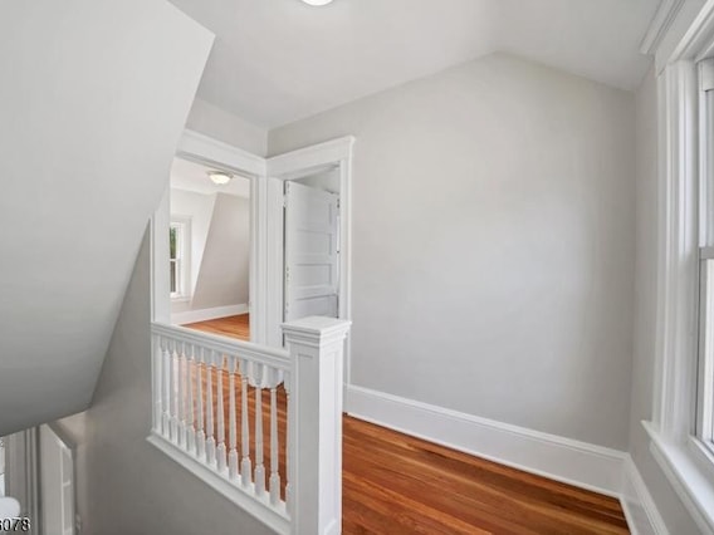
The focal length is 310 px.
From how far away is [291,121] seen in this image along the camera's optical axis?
274cm

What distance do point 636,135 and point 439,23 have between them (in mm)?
1136

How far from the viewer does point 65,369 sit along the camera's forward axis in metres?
2.50

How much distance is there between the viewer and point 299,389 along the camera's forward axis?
4.00 ft

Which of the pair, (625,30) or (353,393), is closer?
(625,30)

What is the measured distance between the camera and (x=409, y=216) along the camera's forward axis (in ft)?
7.04

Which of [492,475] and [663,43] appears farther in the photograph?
[492,475]

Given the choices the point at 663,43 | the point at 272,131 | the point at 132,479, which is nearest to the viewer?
the point at 663,43

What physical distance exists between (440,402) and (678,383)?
124 cm

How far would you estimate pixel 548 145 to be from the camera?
168 centimetres

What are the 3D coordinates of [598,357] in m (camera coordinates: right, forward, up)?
(1.28, 1.58, -0.48)

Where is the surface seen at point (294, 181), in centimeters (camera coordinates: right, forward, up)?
(-64, 317, 89)

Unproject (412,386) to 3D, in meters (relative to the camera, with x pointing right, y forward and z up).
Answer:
(0.40, 2.14, -0.84)

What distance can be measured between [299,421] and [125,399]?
6.64ft

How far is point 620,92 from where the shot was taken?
1.50m

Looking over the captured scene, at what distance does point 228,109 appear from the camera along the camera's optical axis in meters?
2.58

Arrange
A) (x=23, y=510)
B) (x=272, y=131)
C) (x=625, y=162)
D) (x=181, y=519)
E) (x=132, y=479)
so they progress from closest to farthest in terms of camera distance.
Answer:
1. (x=625, y=162)
2. (x=181, y=519)
3. (x=132, y=479)
4. (x=272, y=131)
5. (x=23, y=510)

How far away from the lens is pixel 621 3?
1102 millimetres

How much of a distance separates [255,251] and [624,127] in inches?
107

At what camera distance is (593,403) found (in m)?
1.59

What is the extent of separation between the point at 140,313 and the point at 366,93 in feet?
7.59

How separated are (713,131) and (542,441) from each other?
162 centimetres

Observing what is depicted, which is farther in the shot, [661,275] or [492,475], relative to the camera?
[492,475]
